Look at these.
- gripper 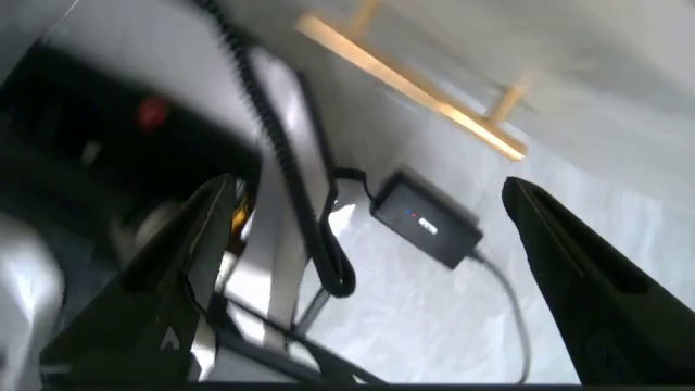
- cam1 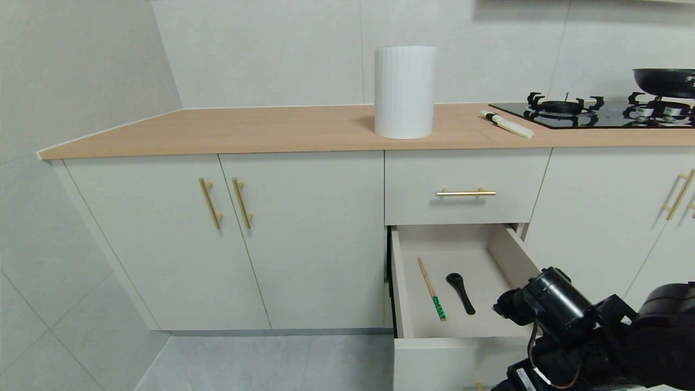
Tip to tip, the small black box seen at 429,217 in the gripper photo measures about 23 cm.
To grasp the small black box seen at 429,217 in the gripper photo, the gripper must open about 11 cm.
